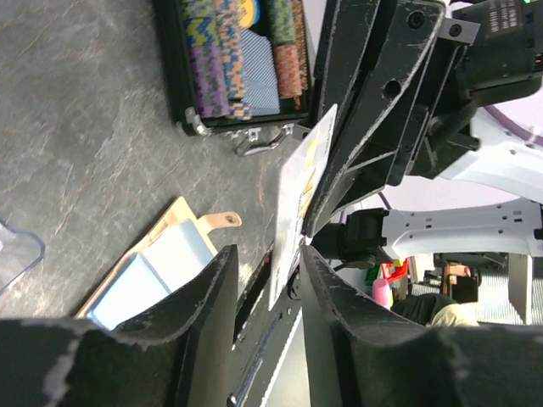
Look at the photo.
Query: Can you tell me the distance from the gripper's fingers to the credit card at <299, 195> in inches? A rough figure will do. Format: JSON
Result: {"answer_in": 1}
